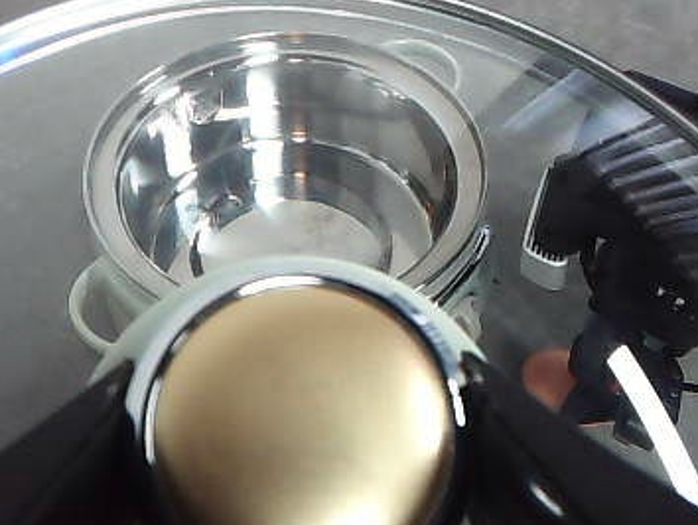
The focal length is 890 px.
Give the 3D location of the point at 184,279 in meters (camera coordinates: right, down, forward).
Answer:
(-0.037, 0.004, 0.197)

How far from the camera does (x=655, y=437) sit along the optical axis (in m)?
0.203

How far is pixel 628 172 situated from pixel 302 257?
0.126 metres

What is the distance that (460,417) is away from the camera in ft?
0.384

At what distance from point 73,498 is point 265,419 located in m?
0.023

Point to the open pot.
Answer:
(284, 174)

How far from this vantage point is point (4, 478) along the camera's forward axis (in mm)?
93

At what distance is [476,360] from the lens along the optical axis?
0.123 metres

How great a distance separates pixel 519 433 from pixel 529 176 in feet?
0.418

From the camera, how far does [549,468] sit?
97 mm

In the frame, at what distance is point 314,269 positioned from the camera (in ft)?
0.389

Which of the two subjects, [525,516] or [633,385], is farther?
[633,385]

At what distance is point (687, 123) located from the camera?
0.213m

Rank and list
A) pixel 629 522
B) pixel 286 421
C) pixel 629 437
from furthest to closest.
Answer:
pixel 629 437
pixel 286 421
pixel 629 522

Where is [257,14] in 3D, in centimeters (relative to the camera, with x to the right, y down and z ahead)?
(-2.3, -6.2, 21.9)

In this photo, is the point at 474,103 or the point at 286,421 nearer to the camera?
the point at 286,421

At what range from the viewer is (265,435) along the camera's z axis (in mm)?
107

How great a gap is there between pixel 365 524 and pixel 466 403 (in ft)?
0.072
